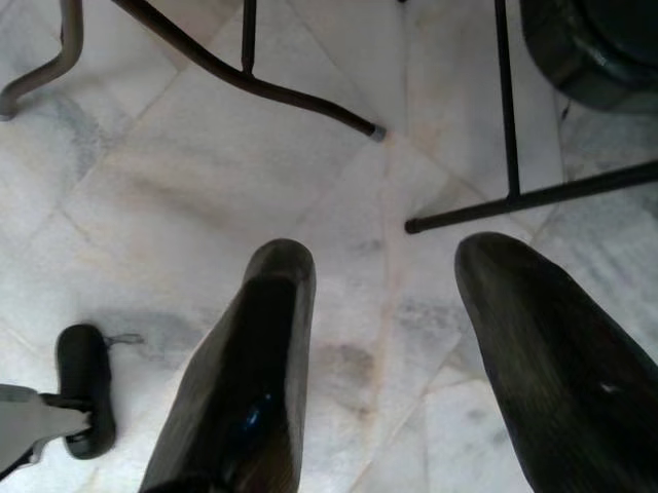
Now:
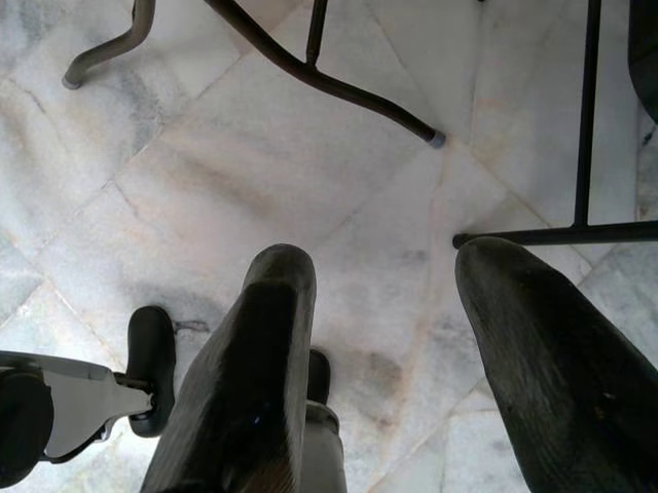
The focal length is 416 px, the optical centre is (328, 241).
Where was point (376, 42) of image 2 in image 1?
[309, 48]
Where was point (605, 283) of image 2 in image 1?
[547, 248]
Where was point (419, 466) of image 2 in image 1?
[403, 448]
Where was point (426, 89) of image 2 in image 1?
[361, 88]
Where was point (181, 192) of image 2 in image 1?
[133, 212]
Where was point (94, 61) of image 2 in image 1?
[24, 89]
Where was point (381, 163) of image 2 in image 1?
[328, 162]
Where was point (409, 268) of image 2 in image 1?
[368, 258]
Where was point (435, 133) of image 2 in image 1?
[375, 127]
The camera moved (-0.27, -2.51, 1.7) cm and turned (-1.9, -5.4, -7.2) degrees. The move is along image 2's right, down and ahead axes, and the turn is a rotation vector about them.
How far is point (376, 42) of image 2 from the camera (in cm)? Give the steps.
In image 1: (309, 48)
Lens distortion: small
Without the rotation = (309, 48) rotated by (1.9, 5.4, 7.2) degrees = (374, 32)
Shift in y = 32 - 42 = -10 px
Pixels from centre = 32 - 241 = -209 px
Depth = (focal length * move down - pixels from centre * move ahead) / shift = (416 * (-2.51) - (-209) * 1.7) / (-10) = (-1044.16 - (-355.3)) / (-10) = -688.86 / (-10) = 68.9 cm
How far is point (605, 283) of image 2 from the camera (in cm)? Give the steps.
In image 1: (547, 248)
Lens distortion: small
Without the rotation = (547, 248) rotated by (1.9, 5.4, 7.2) degrees = (598, 266)
Shift in y = 266 - 283 = -17 px
Pixels from centre = 266 - 241 = 25 px
Depth = (focal length * move down - pixels from centre * move ahead) / shift = (416 * (-2.51) - 25 * 1.7) / (-17) = (-1044.16 - 42.5) / (-17) = -1086.66 / (-17) = 63.9 cm
